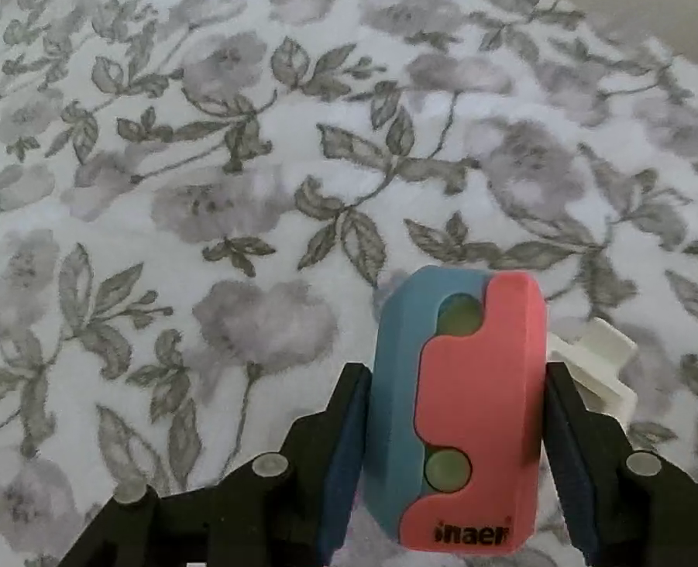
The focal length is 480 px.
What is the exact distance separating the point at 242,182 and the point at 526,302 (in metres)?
0.183

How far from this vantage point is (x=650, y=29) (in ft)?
1.037

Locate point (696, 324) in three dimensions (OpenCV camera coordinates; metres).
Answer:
(0.178, 0.025, 0.198)

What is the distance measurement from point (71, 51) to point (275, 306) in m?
0.309

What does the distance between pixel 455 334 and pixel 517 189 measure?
15.7 cm

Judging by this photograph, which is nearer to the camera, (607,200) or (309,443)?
(309,443)

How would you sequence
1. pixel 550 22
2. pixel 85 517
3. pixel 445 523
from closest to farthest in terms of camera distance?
pixel 445 523 → pixel 85 517 → pixel 550 22

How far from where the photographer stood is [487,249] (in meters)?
0.225

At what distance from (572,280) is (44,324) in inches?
11.04

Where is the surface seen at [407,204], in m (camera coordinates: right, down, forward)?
(0.029, -0.040, 0.238)

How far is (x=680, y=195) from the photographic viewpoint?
0.749ft

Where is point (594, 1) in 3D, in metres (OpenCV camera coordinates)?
(0.207, -0.252, 0.327)

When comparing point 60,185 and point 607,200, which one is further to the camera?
point 60,185

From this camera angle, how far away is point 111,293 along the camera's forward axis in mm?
228

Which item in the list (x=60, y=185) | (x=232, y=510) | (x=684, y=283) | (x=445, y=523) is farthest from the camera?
(x=60, y=185)

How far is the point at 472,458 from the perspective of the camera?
0.097 m

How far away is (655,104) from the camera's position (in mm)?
262

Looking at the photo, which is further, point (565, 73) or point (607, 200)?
point (565, 73)

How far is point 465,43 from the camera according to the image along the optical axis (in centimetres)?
28.9

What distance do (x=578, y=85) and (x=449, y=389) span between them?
0.261 meters

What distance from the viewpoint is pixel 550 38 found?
11.47 inches

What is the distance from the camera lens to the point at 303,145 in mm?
259

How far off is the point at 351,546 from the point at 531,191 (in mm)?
195
